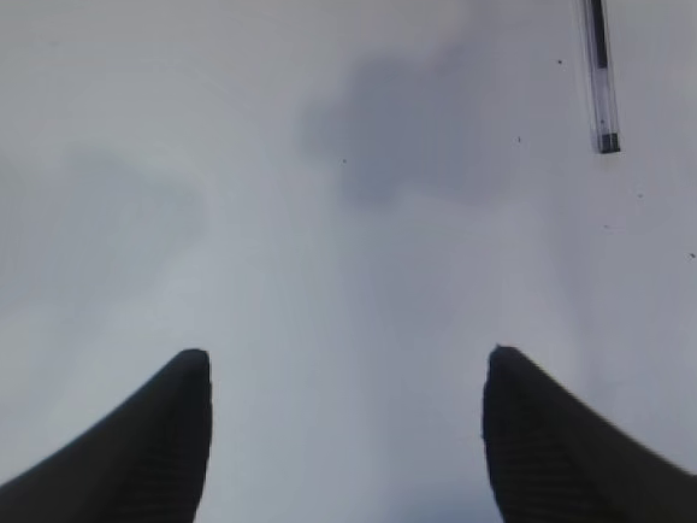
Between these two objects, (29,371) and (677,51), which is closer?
(29,371)

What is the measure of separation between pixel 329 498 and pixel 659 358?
0.170 m

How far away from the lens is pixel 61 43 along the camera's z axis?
25.1 cm

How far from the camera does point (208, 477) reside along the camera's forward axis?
0.886ft

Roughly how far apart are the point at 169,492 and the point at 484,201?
0.213 metres

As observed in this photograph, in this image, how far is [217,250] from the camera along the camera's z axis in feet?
0.866

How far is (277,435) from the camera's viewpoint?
272 mm

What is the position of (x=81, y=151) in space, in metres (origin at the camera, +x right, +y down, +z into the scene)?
(-0.116, -0.048, 0.254)

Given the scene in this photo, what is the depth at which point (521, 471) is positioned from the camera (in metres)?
0.101

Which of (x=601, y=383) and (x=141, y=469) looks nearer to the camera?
(x=141, y=469)

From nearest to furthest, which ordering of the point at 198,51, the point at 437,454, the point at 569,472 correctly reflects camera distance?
the point at 569,472 < the point at 198,51 < the point at 437,454

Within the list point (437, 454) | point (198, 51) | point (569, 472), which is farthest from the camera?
point (437, 454)

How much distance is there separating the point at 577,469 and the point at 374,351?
196mm

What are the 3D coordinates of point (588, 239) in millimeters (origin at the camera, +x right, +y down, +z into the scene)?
(113, -11, 284)

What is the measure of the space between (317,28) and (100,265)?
0.468 ft

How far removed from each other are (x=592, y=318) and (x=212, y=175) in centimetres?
19.0

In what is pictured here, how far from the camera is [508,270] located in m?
0.280

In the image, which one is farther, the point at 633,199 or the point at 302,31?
the point at 633,199

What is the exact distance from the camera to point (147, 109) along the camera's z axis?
0.257 m

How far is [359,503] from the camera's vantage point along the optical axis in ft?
0.916

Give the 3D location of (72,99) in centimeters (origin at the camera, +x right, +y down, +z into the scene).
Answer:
(-11.9, -7.0, 25.3)

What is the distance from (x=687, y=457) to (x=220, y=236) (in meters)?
0.248

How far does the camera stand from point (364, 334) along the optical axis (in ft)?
0.900
